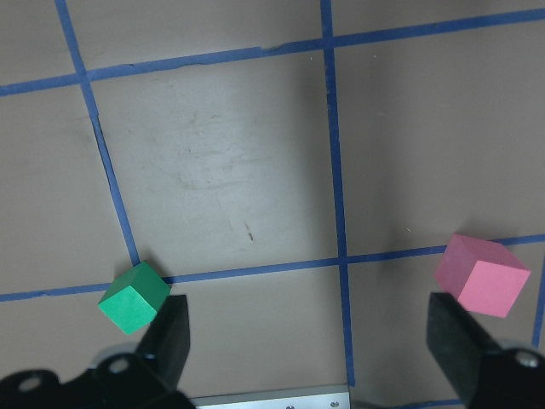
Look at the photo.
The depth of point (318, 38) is 14.7in.
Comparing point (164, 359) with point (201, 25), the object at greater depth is point (201, 25).
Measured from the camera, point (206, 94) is 15.4in away.
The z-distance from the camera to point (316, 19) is 14.5in.
